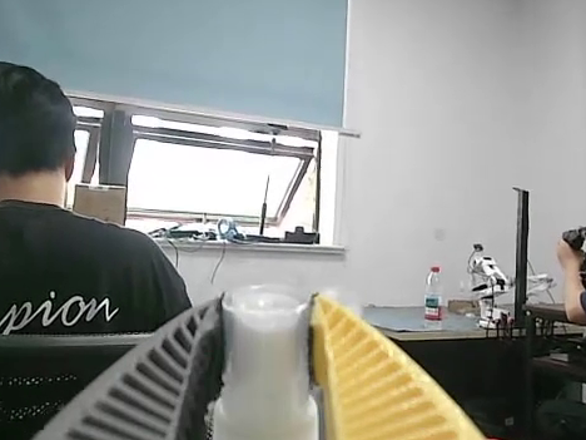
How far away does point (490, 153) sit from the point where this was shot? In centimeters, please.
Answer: About 275.6 cm from the camera.
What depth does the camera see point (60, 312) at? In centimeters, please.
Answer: The camera is 64.2 cm from point (60, 312).
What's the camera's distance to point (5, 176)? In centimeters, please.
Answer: Its depth is about 71.8 cm.
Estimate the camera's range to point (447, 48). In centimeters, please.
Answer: The camera is 266.1 cm from point (447, 48).
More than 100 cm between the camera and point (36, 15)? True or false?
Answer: true
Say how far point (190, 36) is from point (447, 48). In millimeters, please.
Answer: About 1265 mm.
